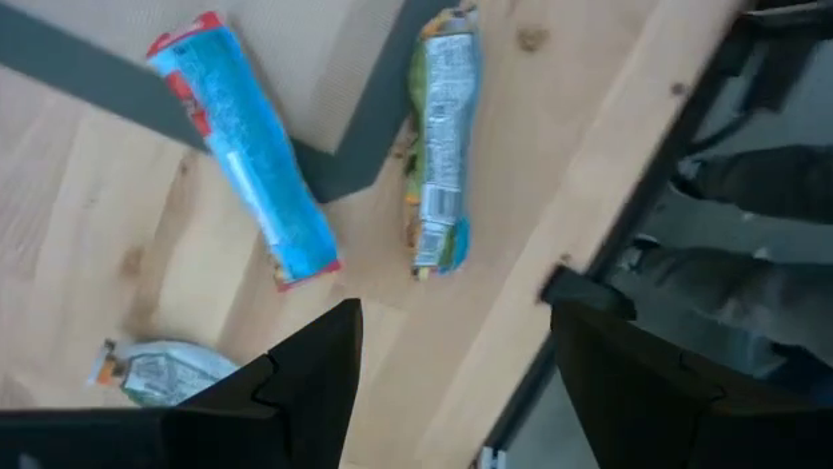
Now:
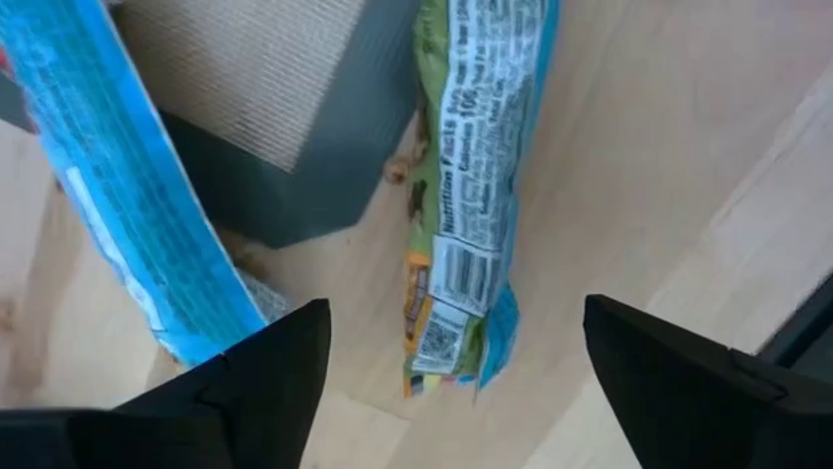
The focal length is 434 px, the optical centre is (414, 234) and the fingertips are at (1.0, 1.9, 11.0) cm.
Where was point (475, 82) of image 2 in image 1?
[443, 101]
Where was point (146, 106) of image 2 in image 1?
[272, 120]
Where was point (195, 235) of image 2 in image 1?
[299, 188]
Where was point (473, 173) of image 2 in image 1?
[444, 147]
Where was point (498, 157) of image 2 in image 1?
[456, 138]
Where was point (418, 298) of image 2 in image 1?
[413, 222]
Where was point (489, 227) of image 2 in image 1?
[453, 175]
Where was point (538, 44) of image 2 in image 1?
[473, 81]
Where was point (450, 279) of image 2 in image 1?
[432, 208]
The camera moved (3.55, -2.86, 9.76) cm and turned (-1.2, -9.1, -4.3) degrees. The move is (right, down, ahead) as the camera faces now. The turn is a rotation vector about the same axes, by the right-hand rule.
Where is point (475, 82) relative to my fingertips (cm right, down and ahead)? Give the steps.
In image 1: (443, 101)
Lens distortion: small
Without the rotation = (443, 101) rotated by (1.2, 9.1, 4.3) degrees = (525, 93)
Parallax in x = 525 − 475 = 50 px
Pixels from centre = 525 − 414 = 111 px
Depth = (focal length × move right − pixels from centre × move ahead) / parallax = (434 × 3.55 − 111 × 9.76) / 50 = (1540.7 − 1083.36) / 50 = 457.34 / 50 = 9.1 cm
Right of the camera = (x − centre x) × depth / focal length = (475 − 414) × 9.1 / 434 = 1.3 cm
Down from the camera = (y − centre y) × depth / focal length = (82 − 234) × 9.1 / 434 = -3.2 cm
Offset = (right, down, depth) − fingertips = (1.3, -3.2, 9.1) − (1.0, 1.9, 11.0) = (0.3, -5.1, -1.9) cm
Would the fingertips close on that exact spot? no
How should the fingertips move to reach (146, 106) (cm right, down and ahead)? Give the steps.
In image 1: (272, 120)
Lens distortion: small
Without the rotation = (272, 120) rotated by (1.2, 9.1, 4.3) degrees = (353, 107)
Parallax in x = 353 − 146 = 207 px
Pixels from centre = 353 − 414 = -61 px
Depth = (focal length × move right − pixels from centre × move ahead) / parallax = (434 × 3.55 − (-61) × 9.76) / 207 = (1540.7 − (-595.36)) / 207 = 2136.06 / 207 = 10.3 cm
Right of the camera ≈ -6.5 cm
Down from the camera ≈ -3.1 cm
Offset = (right, down, depth) − fingertips = (-6.5, -3.1, 10.3) − (1.0, 1.9, 11.0) = (-7.5, -5.0, -0.7) cm
Would the fingertips close on that exact spot? no
